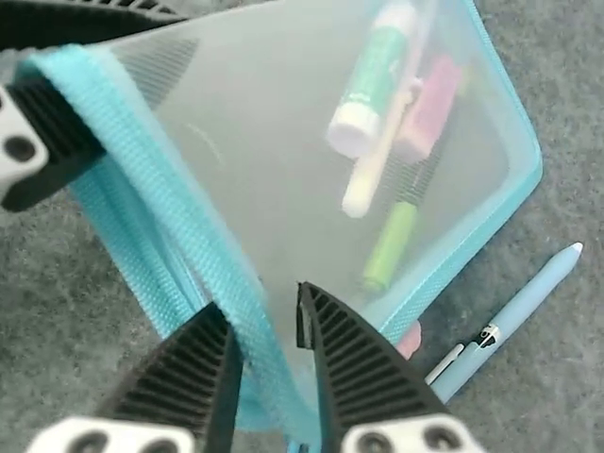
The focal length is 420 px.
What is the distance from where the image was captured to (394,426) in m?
0.08

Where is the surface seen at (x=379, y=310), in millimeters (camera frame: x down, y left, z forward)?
(35, -29, 180)

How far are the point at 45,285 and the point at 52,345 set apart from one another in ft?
0.09

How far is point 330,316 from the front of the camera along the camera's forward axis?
11.4 cm

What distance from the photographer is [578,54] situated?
0.26 m

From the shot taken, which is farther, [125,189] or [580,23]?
[580,23]

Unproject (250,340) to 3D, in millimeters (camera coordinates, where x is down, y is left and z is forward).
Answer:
(30, 16, 114)

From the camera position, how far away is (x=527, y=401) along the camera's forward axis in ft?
0.71

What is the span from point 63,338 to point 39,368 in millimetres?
15

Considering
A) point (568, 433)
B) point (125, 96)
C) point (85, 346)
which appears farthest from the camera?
point (568, 433)

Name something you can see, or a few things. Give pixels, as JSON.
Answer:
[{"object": "green marker", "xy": [373, 79]}, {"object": "pink eraser", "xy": [429, 108]}, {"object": "teal zip band", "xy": [142, 180]}]

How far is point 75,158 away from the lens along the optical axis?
106mm

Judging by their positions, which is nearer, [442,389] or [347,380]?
[347,380]

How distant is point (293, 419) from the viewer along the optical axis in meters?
0.13

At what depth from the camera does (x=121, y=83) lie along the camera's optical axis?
115 millimetres

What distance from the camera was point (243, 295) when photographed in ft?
0.38

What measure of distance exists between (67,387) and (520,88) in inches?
10.85

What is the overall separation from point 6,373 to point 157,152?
0.444 ft
